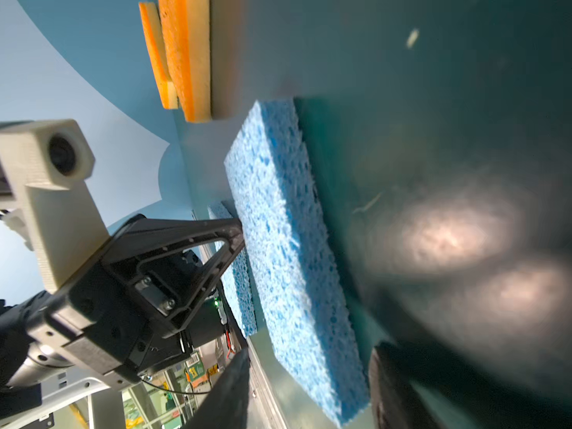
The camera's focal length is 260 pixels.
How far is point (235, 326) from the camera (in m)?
0.378
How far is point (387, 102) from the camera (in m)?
0.066
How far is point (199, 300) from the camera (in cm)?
17.8
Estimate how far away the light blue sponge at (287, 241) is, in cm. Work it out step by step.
Physical size ~ 11.9 cm
Edge pixels: (252, 107), (334, 422)
Apparent size = sqrt((334 - 252)**2 + (422 - 107)**2) = 325 px
Distance from the camera = focal length * physical size / apparent size = 260 * 11.9 / 325 = 9.5 cm
